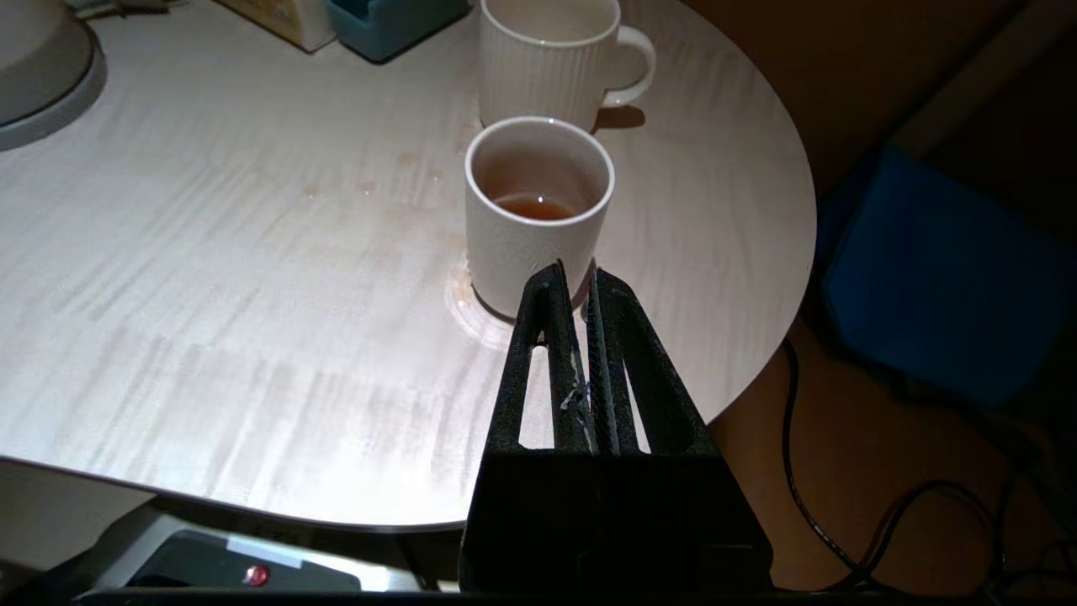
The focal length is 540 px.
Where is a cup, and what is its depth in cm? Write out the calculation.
Location: (522, 85)
Edges: (481, 65), (655, 65)
Apparent size = 655 − 481 = 174 px
True size ≈ 12.3 cm
Distance from the camera = focal length × true size / apparent size = 540 × 12.3 / 174 = 38.2 cm
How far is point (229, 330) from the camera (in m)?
0.317
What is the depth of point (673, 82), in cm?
47.7
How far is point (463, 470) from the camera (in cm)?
28.5
